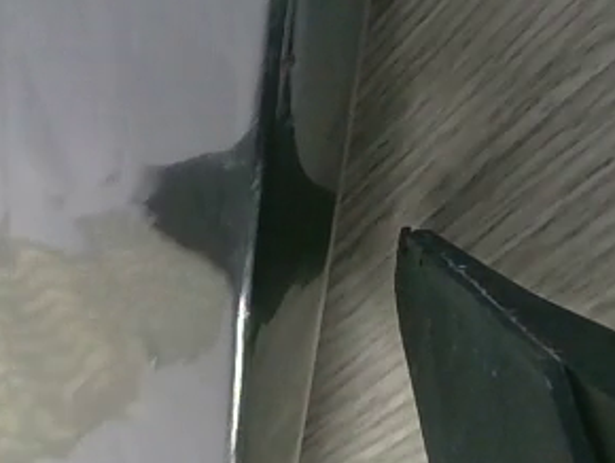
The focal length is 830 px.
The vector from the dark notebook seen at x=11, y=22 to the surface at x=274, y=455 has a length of 4.3 inches.
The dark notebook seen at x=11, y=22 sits 6.9 inches from the camera.
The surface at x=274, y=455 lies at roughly 6.8 inches from the camera.
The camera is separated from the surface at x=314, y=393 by 7.3 inches.
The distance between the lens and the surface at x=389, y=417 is 7.0 inches.
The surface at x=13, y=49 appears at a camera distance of 7.0 inches.
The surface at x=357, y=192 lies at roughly 6.4 inches from the camera.
